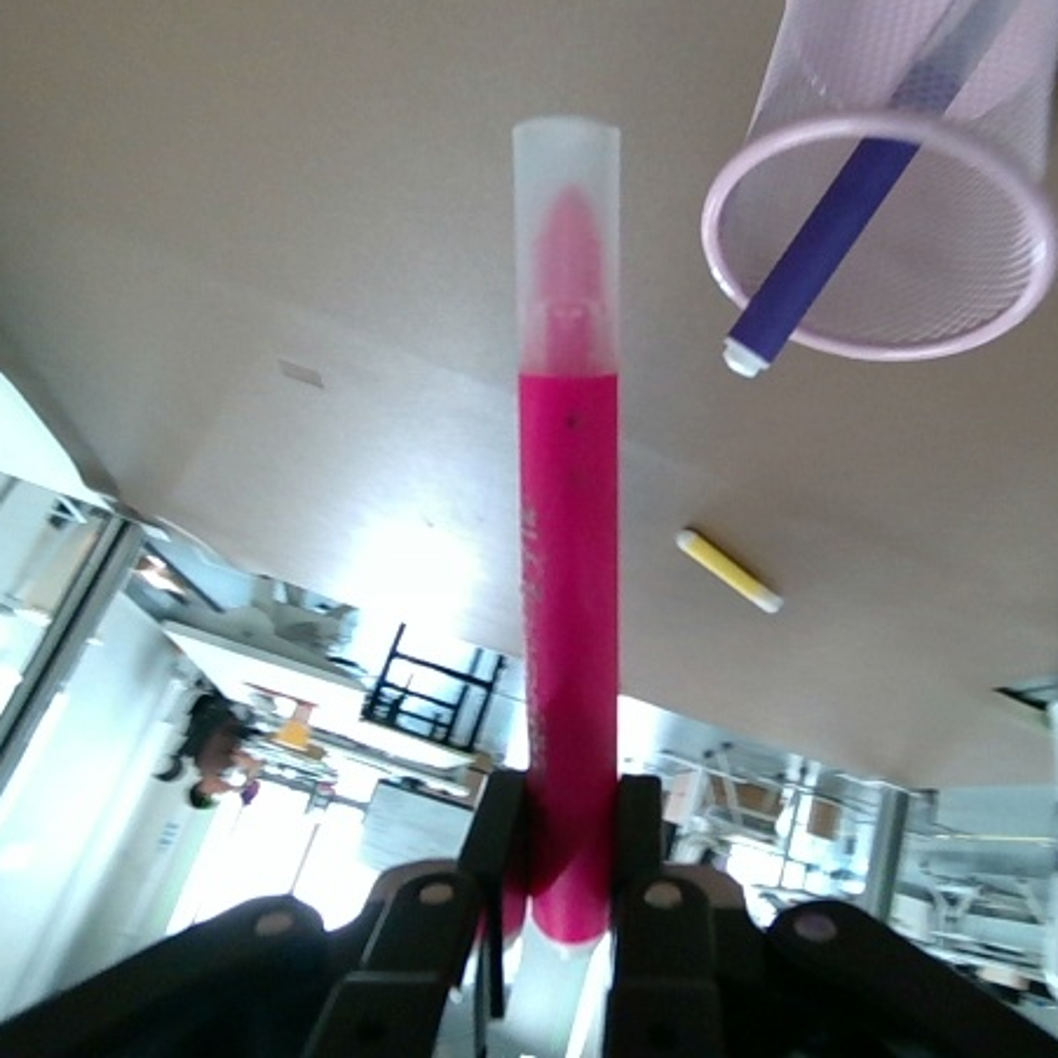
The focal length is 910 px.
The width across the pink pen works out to 0.5 inches.
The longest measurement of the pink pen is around 4.8 inches.
